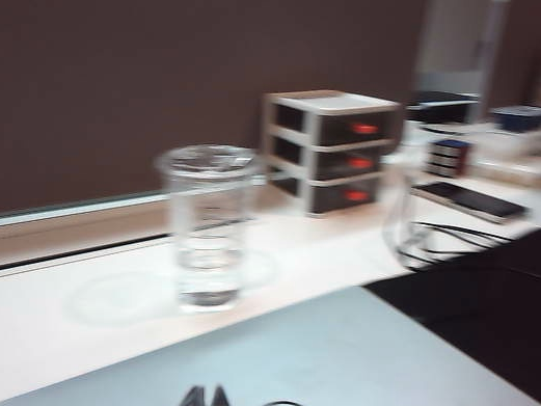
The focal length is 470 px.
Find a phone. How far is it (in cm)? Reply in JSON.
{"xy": [486, 207], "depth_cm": 70.4}
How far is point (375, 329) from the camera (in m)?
0.396
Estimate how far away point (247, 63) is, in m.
0.710
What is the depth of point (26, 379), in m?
0.363
